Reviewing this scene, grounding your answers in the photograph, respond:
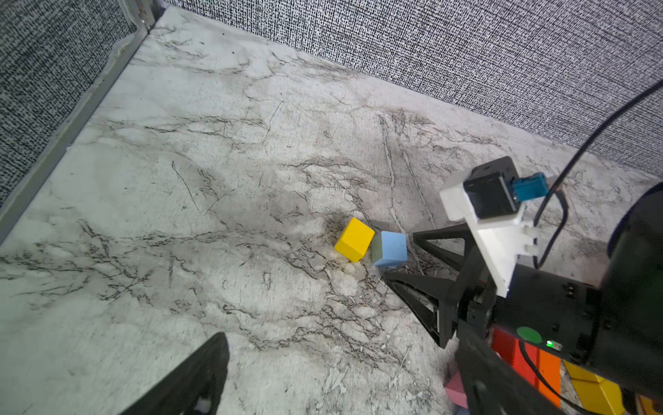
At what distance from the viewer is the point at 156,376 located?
17.6cm

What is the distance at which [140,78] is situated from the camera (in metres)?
0.27

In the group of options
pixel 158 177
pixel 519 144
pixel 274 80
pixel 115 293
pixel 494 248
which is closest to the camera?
pixel 494 248

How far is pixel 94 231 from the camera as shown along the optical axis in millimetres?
199

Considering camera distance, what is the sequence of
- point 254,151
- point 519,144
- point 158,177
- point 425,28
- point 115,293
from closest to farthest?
point 115,293 → point 158,177 → point 254,151 → point 425,28 → point 519,144

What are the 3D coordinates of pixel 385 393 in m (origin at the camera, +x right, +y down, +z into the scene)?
(0.043, 0.159, 0.216)

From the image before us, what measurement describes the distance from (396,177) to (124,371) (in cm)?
32.0

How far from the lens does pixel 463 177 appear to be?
0.16m

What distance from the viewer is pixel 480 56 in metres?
0.39

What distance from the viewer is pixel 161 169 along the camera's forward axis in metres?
0.23

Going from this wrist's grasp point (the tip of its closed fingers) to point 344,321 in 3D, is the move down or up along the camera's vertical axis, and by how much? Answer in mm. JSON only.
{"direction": "down", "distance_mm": 52}

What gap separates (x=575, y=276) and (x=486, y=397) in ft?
1.37

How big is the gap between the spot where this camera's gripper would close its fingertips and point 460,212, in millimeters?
118

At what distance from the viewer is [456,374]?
240 millimetres

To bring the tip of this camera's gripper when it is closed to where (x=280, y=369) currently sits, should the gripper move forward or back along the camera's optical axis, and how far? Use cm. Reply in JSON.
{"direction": "forward", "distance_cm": 10.5}

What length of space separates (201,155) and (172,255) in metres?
0.10

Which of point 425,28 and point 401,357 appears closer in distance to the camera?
point 401,357

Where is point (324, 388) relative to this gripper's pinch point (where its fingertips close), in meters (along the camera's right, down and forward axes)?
(-0.013, 0.095, 0.109)

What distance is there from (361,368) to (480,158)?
13.94 inches

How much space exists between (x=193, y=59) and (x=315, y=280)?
11.89 inches

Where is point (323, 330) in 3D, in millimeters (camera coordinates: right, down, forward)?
(-14, 107, 222)

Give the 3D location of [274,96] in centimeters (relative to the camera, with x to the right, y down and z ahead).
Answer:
(-8.7, -14.4, 31.2)

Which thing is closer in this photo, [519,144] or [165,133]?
[165,133]

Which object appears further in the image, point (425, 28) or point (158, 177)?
point (425, 28)

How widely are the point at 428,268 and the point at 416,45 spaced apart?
338 millimetres

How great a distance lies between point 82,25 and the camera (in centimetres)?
26.4

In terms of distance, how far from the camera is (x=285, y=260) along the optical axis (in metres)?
0.24
